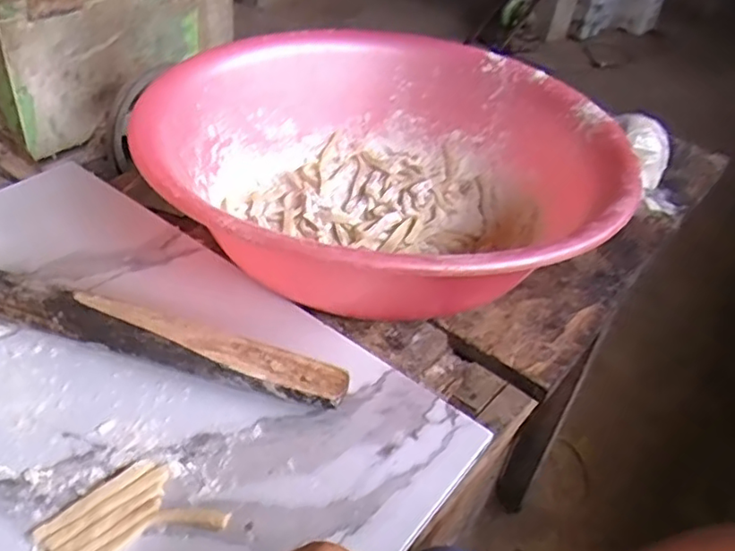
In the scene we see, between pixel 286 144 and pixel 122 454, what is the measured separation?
40.7cm

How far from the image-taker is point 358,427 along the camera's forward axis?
429 millimetres

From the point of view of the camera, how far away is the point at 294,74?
2.266ft

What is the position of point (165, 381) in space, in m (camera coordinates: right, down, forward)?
(-0.142, 0.074, 0.440)

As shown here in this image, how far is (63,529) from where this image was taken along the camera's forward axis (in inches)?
13.77

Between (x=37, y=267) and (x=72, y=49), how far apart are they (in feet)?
1.74

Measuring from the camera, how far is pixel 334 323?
515mm

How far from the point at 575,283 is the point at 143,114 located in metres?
0.40

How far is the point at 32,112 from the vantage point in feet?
2.93

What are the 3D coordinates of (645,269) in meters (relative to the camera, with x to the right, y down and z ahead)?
(0.261, -0.006, 0.612)

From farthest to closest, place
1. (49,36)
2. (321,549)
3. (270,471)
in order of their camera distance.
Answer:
(49,36)
(270,471)
(321,549)

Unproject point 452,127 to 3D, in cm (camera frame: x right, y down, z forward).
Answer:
(9.4, -16.5, 71.4)

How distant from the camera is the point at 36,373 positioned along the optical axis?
0.43m

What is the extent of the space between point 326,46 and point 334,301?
1.104 ft

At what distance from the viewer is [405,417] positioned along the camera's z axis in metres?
0.44

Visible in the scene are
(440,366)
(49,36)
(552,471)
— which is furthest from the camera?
(552,471)

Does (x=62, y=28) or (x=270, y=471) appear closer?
(x=270, y=471)

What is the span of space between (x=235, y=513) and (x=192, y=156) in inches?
13.17

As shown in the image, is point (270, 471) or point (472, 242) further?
point (472, 242)

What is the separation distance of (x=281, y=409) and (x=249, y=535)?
90mm

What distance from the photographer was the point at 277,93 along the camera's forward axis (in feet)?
2.27

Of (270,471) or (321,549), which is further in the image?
(270,471)

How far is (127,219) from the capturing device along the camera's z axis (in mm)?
579
